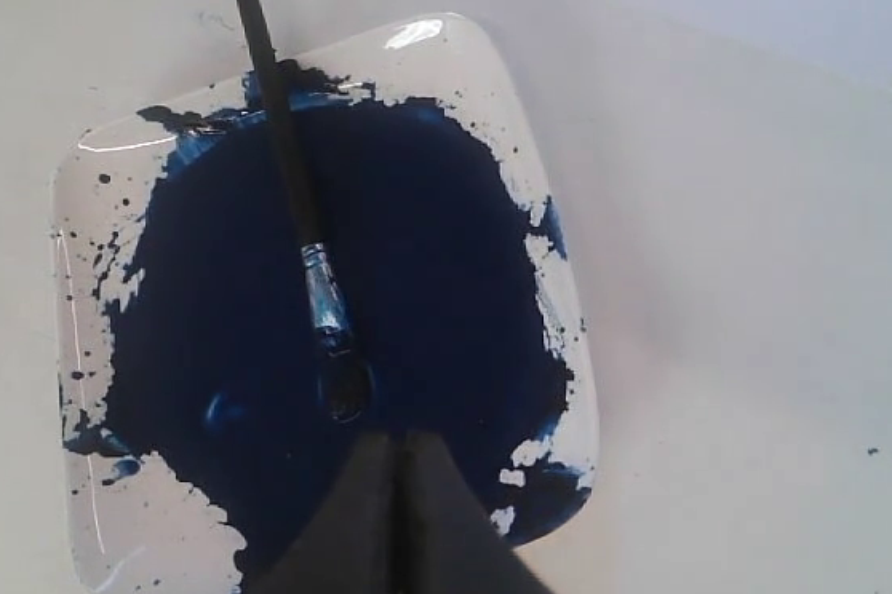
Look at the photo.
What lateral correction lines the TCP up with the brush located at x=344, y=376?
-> 0.020 metres left.
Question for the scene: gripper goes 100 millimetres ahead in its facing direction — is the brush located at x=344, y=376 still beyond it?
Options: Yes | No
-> Yes
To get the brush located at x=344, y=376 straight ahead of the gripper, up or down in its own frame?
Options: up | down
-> down
